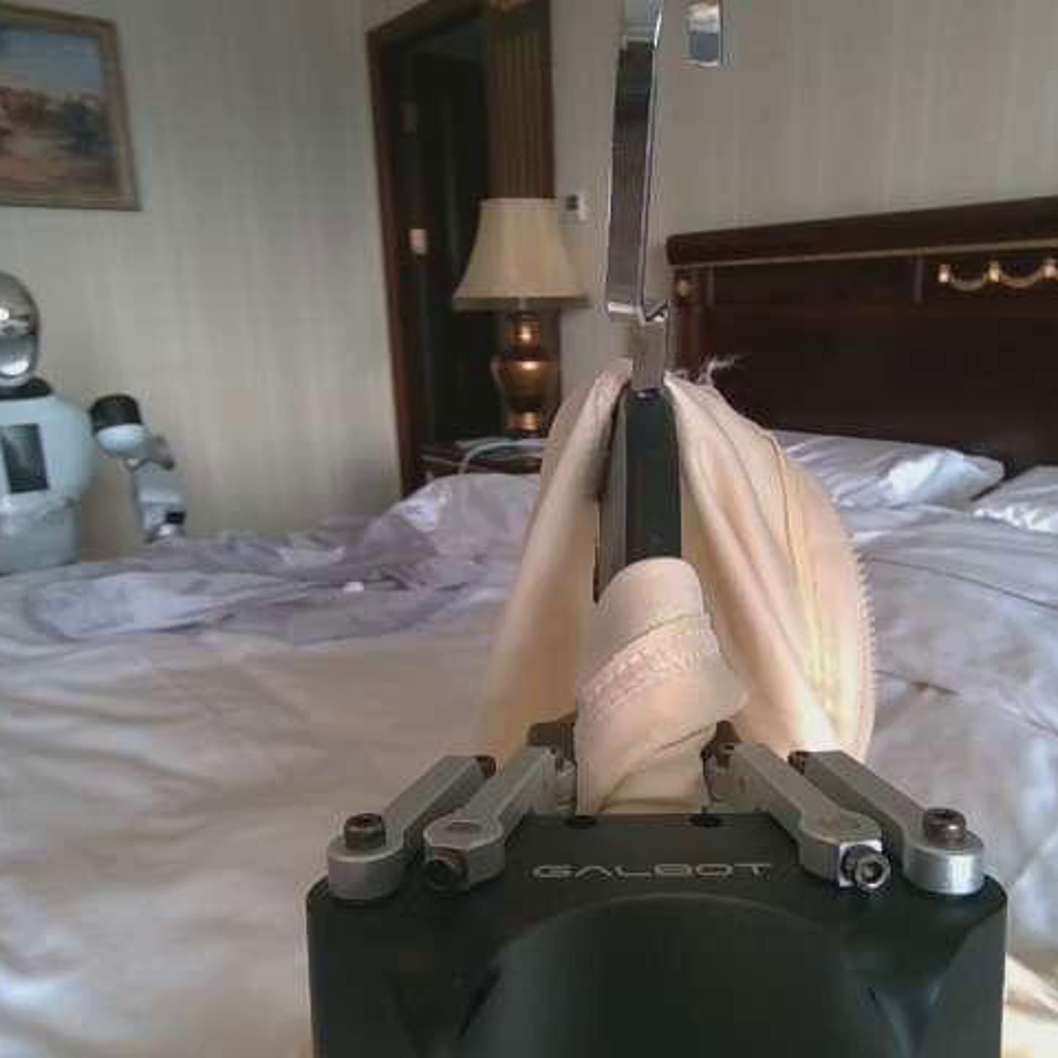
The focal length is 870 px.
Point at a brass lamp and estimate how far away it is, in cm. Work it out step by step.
Location: (519, 274)
Edges: (496, 385), (543, 199)
Size in the image = √((543 - 496)² + (385 - 199)²) = 192 px
Physical size ≈ 57.8 cm
Distance from the camera = focal length · physical size / size in the image = 870 · 57.8 / 192 = 261.9 cm
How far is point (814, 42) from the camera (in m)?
2.068
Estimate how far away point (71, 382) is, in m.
3.094
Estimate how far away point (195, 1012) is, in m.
0.528
